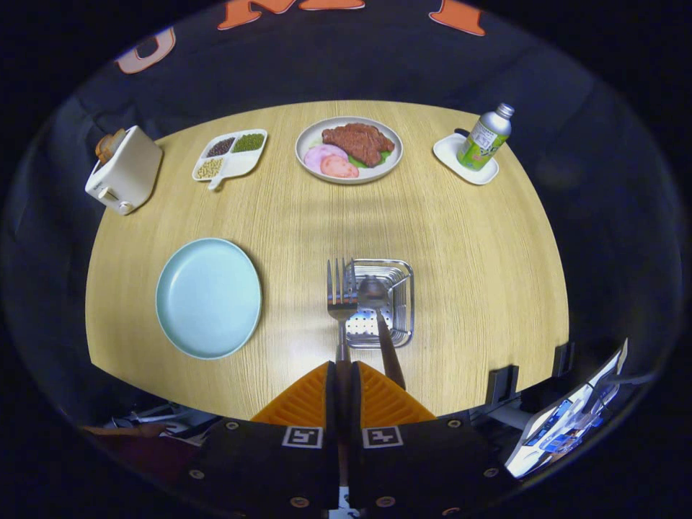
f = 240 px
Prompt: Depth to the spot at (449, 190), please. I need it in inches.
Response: Depth: 15.6 in.

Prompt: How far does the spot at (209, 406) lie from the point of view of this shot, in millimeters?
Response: 267 mm.

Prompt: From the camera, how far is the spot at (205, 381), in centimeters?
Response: About 28.1 cm.

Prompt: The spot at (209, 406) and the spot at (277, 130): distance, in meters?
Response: Somewhere around 0.657 m.

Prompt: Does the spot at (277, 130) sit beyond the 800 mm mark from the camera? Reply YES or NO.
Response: NO

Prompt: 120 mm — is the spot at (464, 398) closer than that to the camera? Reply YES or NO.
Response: NO

